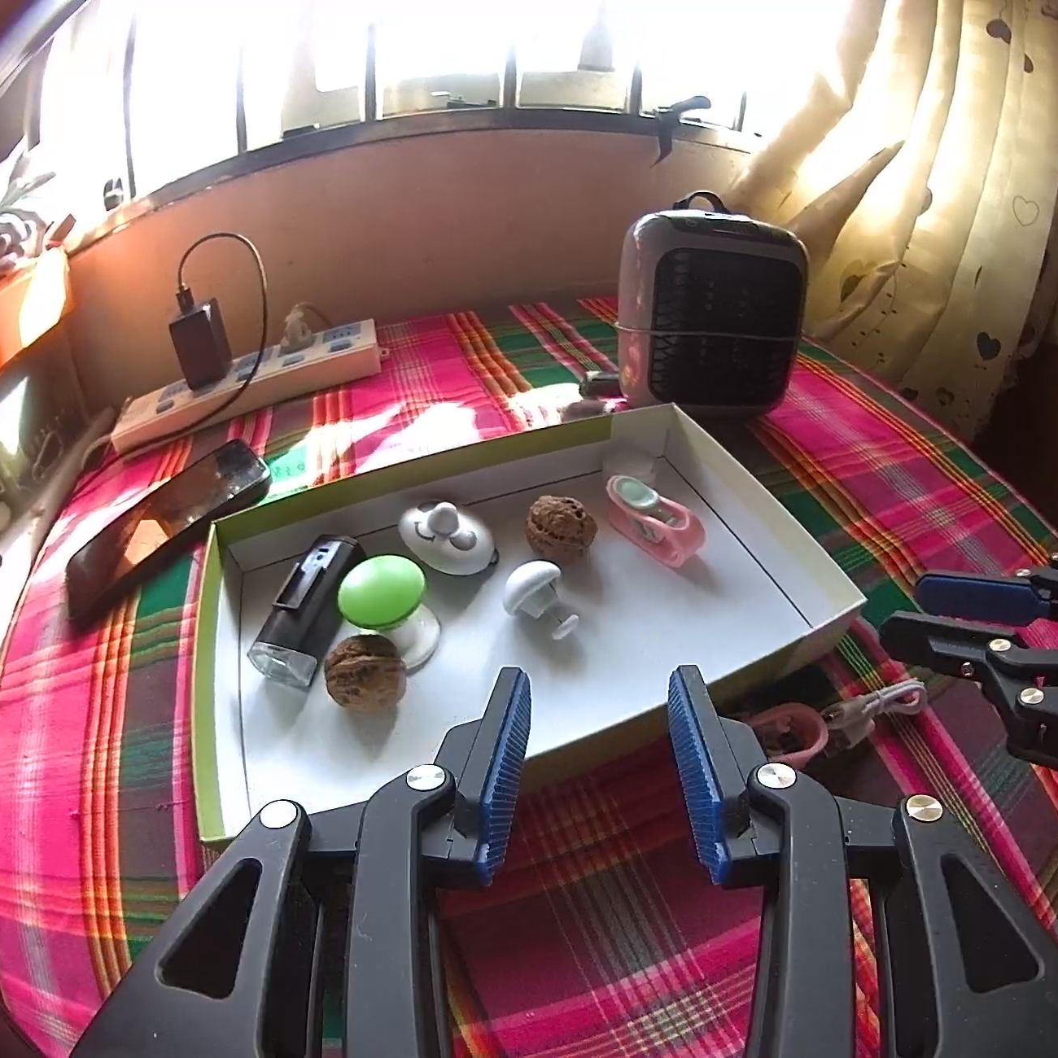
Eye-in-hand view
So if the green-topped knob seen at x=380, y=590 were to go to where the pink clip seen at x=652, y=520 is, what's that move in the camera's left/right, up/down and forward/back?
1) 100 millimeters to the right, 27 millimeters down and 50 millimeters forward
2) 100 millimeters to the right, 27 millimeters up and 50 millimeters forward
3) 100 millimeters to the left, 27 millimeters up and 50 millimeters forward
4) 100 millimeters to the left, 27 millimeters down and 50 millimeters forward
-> 2
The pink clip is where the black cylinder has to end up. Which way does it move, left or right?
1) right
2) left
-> 1
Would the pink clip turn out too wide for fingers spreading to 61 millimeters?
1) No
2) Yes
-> 1
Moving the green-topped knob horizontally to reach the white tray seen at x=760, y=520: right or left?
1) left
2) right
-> 2
